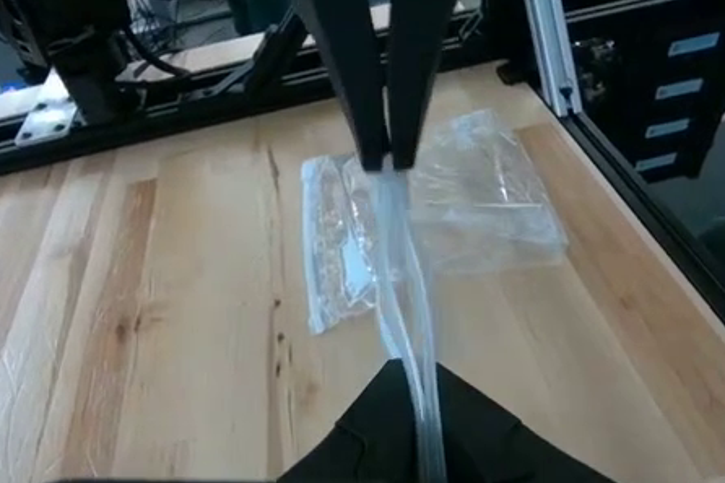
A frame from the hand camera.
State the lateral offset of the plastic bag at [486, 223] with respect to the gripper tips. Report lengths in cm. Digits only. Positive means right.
+7.2
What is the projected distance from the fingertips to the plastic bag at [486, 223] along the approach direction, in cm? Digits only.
23.6
